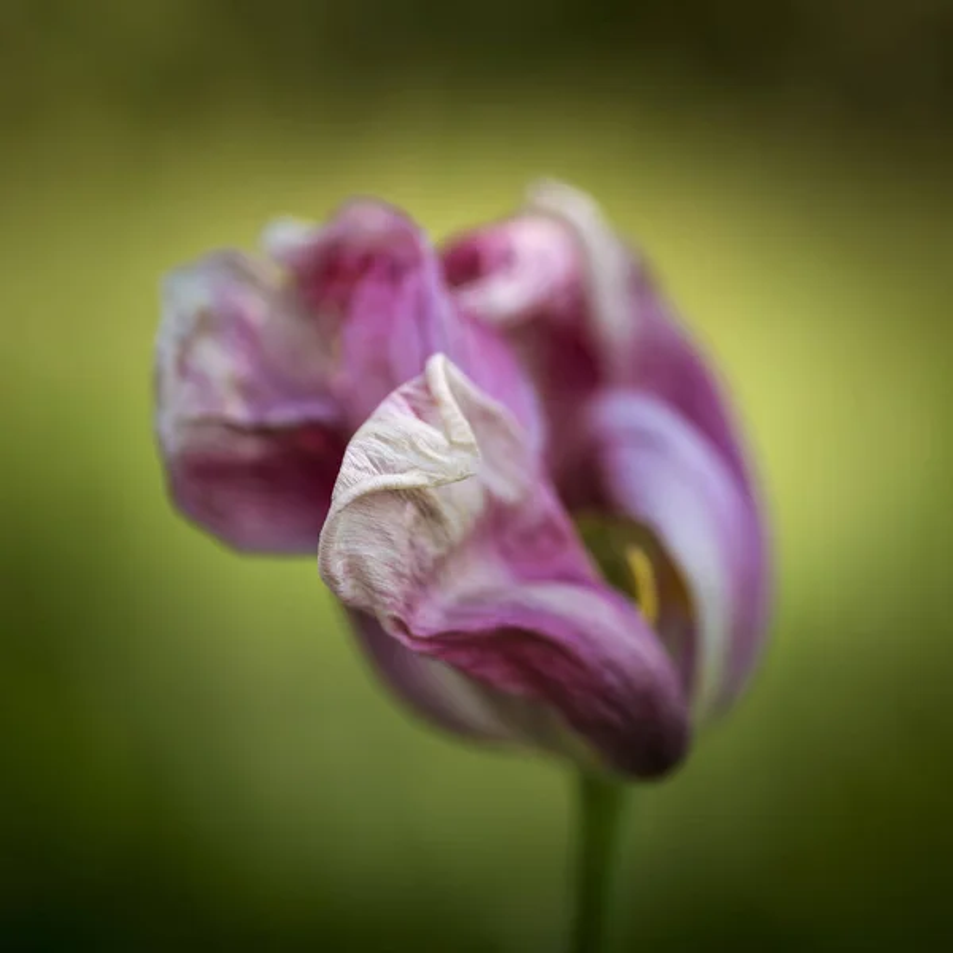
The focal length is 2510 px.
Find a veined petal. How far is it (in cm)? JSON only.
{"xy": [494, 572], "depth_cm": 22.4}
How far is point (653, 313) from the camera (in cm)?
25.5
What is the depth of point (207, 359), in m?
0.243
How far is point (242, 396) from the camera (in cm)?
24.4
